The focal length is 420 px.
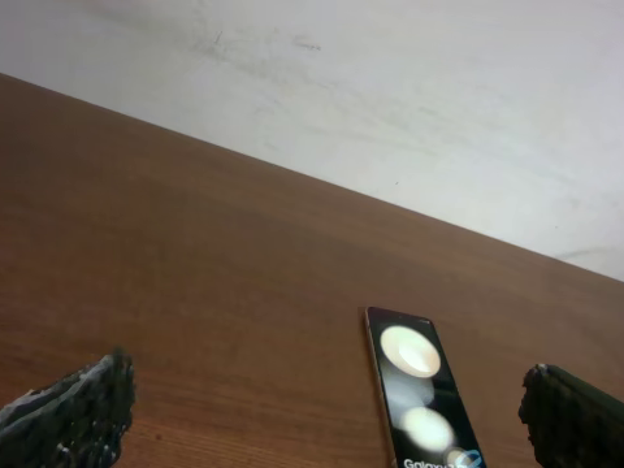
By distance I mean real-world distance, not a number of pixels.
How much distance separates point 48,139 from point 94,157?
0.174ft

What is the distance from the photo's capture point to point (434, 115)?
0.566 m

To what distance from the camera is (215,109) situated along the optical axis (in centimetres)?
58.7

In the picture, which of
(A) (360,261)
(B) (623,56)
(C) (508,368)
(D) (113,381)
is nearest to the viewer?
(D) (113,381)

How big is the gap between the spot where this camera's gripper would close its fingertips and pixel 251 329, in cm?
25.1

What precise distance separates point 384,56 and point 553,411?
52.3 centimetres

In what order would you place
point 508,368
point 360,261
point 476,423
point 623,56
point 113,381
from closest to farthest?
point 113,381 → point 476,423 → point 508,368 → point 360,261 → point 623,56

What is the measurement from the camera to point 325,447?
0.885 feet

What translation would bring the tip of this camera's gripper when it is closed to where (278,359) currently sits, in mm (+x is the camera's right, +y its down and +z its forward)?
(-29, 61, 225)

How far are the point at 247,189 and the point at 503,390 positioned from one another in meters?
0.359

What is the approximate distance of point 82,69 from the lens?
1.881 feet

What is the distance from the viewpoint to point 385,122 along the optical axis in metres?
0.577

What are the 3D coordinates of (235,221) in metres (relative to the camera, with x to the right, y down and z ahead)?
(-0.081, -0.013, 0.459)

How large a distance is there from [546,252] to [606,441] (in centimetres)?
67.9

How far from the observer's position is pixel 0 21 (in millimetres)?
550

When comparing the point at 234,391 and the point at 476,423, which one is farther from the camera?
the point at 476,423

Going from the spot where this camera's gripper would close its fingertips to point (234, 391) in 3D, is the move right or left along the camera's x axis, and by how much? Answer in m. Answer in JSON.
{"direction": "left", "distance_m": 0.056}

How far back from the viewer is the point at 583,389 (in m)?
0.078

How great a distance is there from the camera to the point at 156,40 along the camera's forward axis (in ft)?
1.797

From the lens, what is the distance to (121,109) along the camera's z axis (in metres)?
0.597

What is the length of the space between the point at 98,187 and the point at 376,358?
0.317m

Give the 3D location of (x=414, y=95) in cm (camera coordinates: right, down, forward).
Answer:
(13.7, -18.5, 55.6)

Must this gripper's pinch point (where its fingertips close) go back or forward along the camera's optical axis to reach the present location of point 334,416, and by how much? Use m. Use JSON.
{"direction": "forward", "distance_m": 0.196}

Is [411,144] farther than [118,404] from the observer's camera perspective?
Yes

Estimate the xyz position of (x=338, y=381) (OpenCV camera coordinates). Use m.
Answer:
(0.021, 0.112, 0.319)

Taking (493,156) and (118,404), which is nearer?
(118,404)

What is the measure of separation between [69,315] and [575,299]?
595 mm
